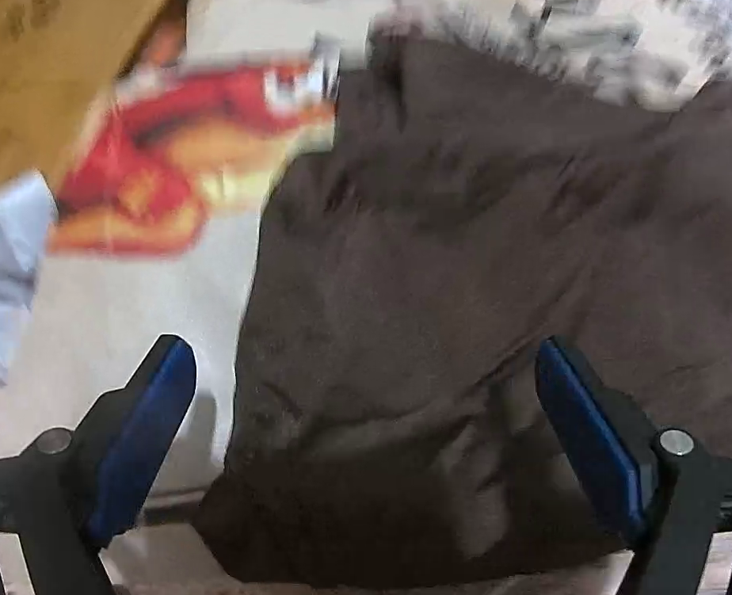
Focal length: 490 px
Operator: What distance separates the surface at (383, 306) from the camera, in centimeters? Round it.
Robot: Roughly 15 cm from the viewpoint.
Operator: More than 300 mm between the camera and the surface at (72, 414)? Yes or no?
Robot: No
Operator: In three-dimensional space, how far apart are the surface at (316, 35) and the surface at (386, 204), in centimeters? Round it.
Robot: Around 21 cm.
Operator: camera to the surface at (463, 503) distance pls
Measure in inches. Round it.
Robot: I'd say 5 in.
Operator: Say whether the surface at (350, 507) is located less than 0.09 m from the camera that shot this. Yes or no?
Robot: No
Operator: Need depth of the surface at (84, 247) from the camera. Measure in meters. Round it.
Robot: The depth is 0.17 m.
